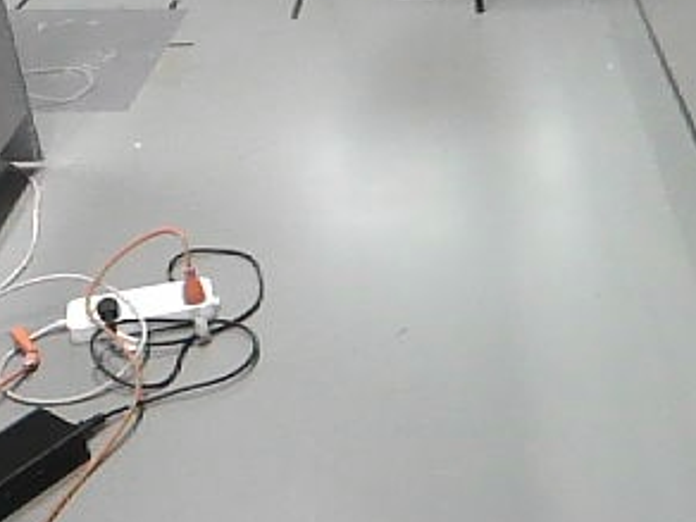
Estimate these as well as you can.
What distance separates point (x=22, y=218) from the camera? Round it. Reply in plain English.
Relative to the camera, point (x=22, y=218) sits at a depth of 212 centimeters.
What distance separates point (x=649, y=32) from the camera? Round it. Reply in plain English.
Relative to the camera, point (x=649, y=32) sits at a depth of 270 centimeters.
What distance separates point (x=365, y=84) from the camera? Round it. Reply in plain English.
Relative to the camera, point (x=365, y=84) sits at a depth of 254 centimeters.
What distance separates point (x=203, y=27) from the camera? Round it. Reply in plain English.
Relative to the camera, point (x=203, y=27) sits at a depth of 288 centimeters.
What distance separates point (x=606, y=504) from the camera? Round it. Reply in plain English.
Relative to the camera, point (x=606, y=504) sits at a depth of 139 centimeters.
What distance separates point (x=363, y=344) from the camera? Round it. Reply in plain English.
Relative to the camera, point (x=363, y=344) sits at a depth of 171 centimeters.
